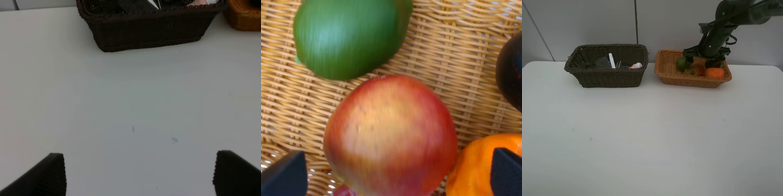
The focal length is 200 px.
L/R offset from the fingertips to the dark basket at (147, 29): right 37 millimeters
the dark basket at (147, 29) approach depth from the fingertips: 378 millimeters
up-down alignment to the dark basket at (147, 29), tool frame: up 35 millimeters
